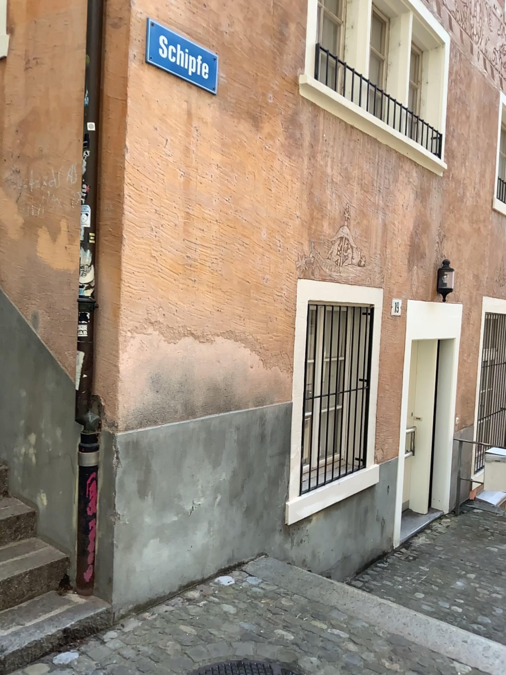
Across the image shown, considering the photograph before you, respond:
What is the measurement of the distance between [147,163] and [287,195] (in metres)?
1.24

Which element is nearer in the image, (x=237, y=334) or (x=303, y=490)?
(x=237, y=334)

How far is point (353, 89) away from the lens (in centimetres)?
442

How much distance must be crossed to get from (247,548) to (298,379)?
46.4 inches

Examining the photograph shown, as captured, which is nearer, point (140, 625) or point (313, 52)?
point (140, 625)

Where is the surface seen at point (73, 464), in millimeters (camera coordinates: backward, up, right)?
(-2957, -674, -946)

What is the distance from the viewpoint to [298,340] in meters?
3.99

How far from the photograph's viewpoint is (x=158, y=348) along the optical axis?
9.63 feet

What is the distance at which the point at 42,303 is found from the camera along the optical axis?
310 cm

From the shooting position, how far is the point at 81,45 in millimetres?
2941

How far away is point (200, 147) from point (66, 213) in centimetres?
81

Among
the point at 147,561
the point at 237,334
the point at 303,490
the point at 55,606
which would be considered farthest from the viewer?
the point at 303,490

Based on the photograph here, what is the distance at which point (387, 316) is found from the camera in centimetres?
499

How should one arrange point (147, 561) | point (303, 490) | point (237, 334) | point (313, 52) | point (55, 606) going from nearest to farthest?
point (55, 606), point (147, 561), point (237, 334), point (313, 52), point (303, 490)

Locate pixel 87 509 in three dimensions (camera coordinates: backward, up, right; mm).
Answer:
(-2838, -873, -842)

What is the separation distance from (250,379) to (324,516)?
1.55m

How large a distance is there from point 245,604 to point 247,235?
2.12 m

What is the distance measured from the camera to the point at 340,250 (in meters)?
4.32

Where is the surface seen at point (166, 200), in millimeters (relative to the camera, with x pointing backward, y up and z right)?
(-2898, 695, -453)

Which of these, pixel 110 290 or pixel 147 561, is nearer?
pixel 110 290

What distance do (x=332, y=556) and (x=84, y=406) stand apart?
2708 mm

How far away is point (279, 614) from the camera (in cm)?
296

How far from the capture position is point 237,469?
3.55m
